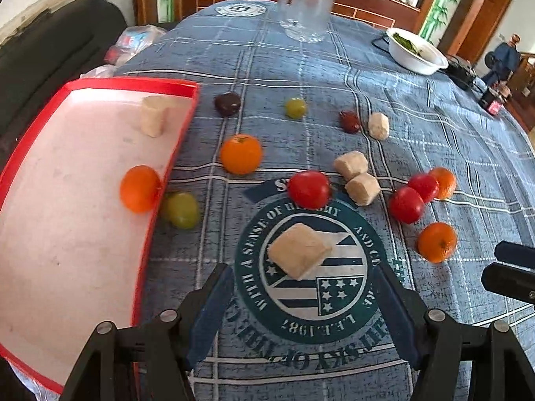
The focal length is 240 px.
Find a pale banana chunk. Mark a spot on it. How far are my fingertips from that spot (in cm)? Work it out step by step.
Where the fingertips would meet: at (302, 266), depth ≈ 13.1 cm
Pale banana chunk: at (300, 249), depth ≈ 15.1 cm
Forward = object depth − fingertip depth = 15.1 − 13.1 = 2.0 cm
Right of the fingertips ≈ -0.2 cm
Down from the fingertips ≈ -0.6 cm
Distance = √(forward² + right² + down²) = √(2.0² + (-0.2)² + (-0.6)²) = 2.1 cm
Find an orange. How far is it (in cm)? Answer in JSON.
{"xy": [437, 239], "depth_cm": 17.7}
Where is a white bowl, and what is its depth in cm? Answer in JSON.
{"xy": [413, 65], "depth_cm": 39.8}
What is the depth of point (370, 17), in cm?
85.8
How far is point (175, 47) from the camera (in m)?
0.301
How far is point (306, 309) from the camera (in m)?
0.158
